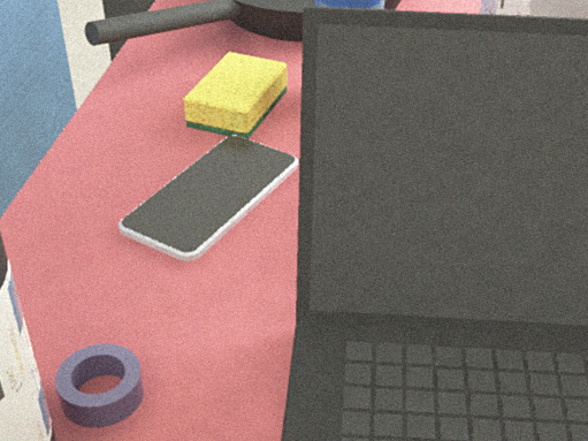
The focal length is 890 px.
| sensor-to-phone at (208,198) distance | 69.9 cm. |
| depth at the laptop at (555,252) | 55.3 cm. |
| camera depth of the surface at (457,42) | 51.2 cm. |
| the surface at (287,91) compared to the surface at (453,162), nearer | The surface at (453,162). |
